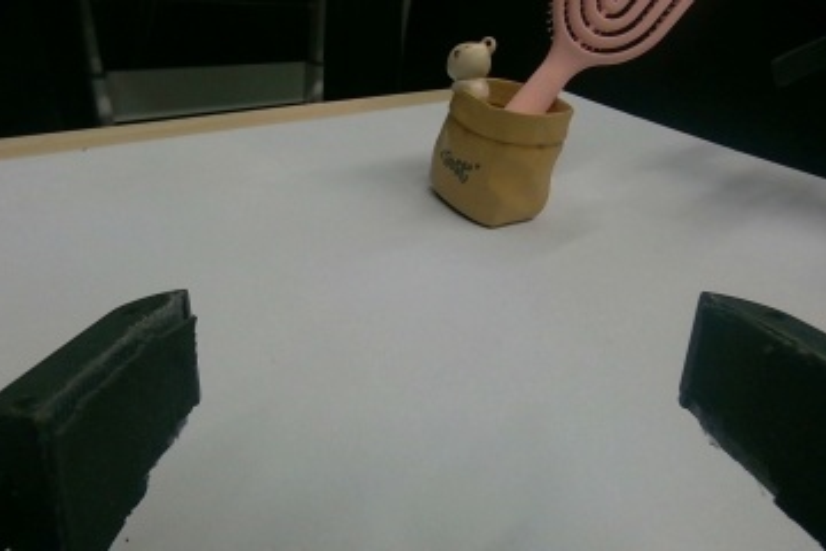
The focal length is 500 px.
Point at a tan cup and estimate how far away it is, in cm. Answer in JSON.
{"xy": [496, 145], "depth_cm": 29.6}
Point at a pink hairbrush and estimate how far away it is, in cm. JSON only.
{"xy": [616, 42], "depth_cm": 28.1}
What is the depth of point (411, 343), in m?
0.23
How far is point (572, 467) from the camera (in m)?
0.18
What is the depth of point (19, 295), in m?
0.22
